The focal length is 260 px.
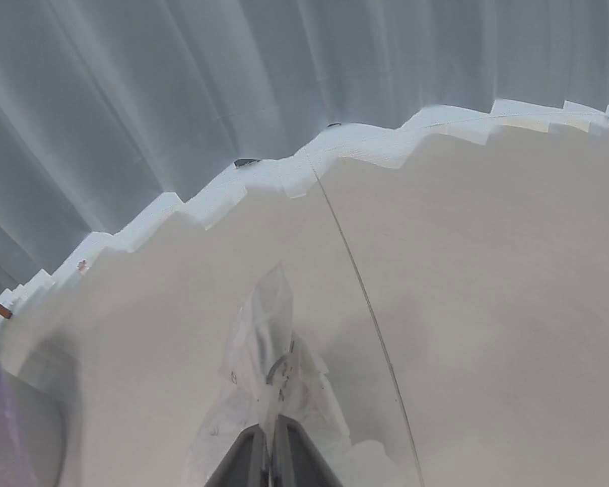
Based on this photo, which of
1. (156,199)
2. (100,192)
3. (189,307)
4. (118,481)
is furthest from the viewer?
(156,199)

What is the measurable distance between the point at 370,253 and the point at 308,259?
2.70 inches

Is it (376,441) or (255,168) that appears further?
(255,168)

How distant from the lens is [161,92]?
337 millimetres

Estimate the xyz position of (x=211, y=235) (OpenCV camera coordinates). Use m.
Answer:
(-0.139, -0.015, 0.380)

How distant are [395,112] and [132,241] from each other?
20.62 inches

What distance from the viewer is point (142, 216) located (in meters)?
0.504

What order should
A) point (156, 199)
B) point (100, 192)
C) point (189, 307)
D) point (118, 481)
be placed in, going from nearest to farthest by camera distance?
point (118, 481)
point (189, 307)
point (100, 192)
point (156, 199)

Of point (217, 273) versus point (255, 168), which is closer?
point (217, 273)

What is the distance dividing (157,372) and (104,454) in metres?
0.105

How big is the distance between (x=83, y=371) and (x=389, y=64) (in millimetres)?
610

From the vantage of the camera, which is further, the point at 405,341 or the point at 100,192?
the point at 100,192

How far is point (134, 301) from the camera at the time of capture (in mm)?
313

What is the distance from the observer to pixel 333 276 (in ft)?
0.870

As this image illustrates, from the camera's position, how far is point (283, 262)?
0.298 meters

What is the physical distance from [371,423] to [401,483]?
0.152 ft

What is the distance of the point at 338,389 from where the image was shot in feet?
0.586

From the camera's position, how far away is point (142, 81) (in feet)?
1.020

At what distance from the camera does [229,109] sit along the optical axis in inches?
16.38

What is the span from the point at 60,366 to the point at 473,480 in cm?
49.7

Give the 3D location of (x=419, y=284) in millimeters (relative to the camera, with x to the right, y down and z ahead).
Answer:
(108, 35, 232)

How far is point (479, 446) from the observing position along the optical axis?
12.2 centimetres

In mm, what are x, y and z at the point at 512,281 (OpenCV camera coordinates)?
(193, 26, 206)
